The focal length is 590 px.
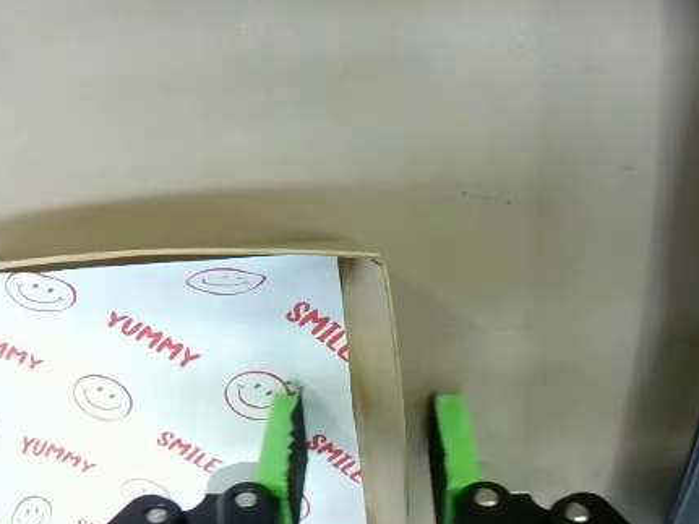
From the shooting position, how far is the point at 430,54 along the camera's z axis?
0.388 feet

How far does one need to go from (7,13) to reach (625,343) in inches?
7.01

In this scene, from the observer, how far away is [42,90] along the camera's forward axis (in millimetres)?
123

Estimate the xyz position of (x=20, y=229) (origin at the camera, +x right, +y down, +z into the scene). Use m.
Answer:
(-0.087, -0.009, 0.139)

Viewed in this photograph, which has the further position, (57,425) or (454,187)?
(57,425)

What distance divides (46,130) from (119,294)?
44mm

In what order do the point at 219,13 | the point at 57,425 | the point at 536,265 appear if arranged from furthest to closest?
1. the point at 57,425
2. the point at 536,265
3. the point at 219,13

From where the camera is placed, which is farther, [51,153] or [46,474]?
[46,474]

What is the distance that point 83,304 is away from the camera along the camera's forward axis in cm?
13.4

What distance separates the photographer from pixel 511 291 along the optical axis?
14.0 cm

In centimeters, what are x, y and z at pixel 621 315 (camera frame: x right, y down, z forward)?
(7.1, 1.4, 14.1)

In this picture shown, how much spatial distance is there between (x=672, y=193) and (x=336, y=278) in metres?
0.085

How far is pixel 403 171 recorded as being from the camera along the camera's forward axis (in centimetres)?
12.9

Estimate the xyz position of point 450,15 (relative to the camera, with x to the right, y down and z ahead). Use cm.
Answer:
(2.1, -5.1, 11.4)

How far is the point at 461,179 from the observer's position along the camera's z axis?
0.424 feet

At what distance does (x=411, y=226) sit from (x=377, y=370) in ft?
0.122

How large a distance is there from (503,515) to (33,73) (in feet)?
0.460

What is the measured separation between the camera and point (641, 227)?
13.1 centimetres

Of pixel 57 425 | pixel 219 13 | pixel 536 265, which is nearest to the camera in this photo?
pixel 219 13

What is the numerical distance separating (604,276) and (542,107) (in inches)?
1.80

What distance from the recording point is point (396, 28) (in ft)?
0.381

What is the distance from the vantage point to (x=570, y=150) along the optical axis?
12.5 cm
